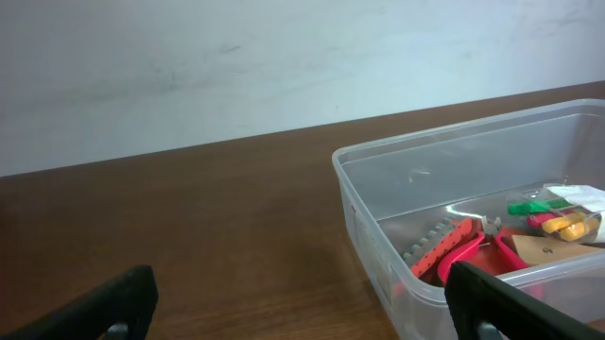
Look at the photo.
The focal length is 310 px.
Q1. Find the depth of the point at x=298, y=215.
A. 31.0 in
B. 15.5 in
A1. B. 15.5 in

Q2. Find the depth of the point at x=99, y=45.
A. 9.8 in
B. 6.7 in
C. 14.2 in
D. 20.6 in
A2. D. 20.6 in

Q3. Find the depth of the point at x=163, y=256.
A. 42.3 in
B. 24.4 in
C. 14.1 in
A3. C. 14.1 in

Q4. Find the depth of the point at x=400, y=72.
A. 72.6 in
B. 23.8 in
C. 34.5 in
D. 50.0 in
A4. B. 23.8 in

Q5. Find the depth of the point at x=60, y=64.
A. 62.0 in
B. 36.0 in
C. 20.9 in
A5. C. 20.9 in

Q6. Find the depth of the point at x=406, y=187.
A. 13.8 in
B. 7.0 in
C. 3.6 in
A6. A. 13.8 in

